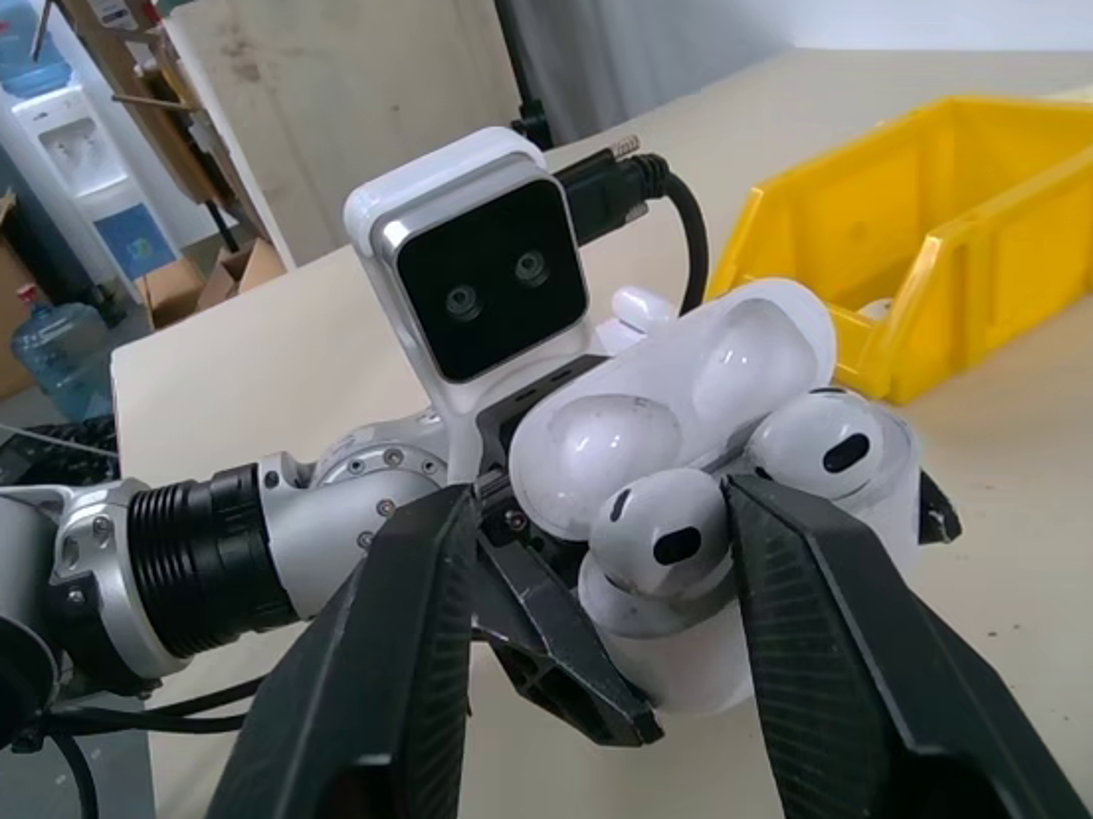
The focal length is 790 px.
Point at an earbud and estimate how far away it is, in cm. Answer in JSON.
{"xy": [818, 444], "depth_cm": 10.3}
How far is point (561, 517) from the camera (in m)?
0.11
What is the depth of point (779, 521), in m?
0.08
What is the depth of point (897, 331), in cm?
30.5
